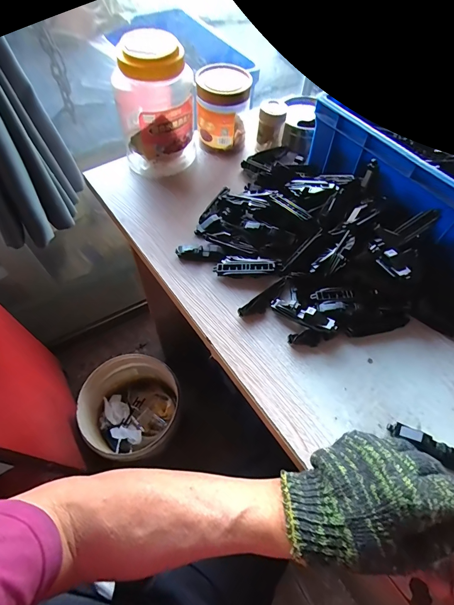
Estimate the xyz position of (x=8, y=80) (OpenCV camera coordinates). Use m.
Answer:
(-0.323, -0.328, 0.491)

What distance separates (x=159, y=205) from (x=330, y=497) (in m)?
0.454

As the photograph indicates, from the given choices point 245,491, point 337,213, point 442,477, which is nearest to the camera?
point 442,477

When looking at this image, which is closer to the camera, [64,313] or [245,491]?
[245,491]

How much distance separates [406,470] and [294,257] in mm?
264

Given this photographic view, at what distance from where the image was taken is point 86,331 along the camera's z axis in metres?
1.133

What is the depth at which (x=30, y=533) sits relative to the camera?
0.247 metres

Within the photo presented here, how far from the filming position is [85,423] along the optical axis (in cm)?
83.6

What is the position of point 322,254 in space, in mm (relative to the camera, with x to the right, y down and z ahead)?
(122, -61, 425)

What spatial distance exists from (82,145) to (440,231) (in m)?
1.058

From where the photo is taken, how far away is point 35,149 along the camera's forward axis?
55.3 cm

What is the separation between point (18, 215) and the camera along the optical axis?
56.6 centimetres

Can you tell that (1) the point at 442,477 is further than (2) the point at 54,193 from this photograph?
No

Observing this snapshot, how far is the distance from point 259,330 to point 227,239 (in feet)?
0.460

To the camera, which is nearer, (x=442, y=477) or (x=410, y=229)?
(x=442, y=477)

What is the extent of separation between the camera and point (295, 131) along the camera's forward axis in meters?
0.594

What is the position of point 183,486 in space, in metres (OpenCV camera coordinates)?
(-0.040, 0.168, 0.304)

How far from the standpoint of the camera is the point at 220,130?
54.0cm

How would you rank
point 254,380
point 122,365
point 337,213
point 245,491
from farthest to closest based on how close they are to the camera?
point 122,365
point 337,213
point 254,380
point 245,491

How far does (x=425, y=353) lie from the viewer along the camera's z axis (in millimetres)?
396

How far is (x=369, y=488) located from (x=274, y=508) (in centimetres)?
8.0

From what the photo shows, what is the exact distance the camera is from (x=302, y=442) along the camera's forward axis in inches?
13.35

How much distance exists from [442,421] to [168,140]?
1.667 ft
